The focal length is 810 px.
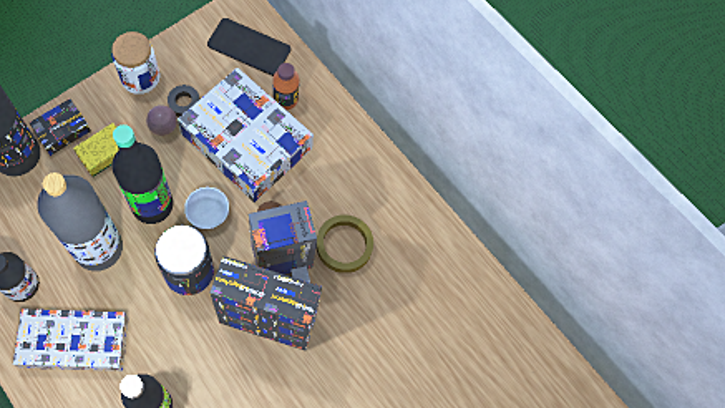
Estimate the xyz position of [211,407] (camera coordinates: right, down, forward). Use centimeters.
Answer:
(-25.1, 33.3, 133.2)

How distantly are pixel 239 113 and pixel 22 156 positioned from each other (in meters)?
0.393

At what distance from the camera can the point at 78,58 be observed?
7.519 ft

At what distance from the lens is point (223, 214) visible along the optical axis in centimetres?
143.5

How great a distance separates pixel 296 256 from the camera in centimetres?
133.3

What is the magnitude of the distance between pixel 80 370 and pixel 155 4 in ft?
4.535

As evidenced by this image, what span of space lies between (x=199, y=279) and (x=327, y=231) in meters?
0.251

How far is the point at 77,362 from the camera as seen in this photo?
1297 mm

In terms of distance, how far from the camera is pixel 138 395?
1.114 metres

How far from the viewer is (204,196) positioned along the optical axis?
1445mm

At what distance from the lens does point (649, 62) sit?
246.6 cm

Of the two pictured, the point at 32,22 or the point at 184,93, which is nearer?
the point at 184,93

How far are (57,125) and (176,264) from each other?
39.9cm

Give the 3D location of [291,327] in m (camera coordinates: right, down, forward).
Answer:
(-0.112, 0.187, 1.236)

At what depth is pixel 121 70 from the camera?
1.429 m
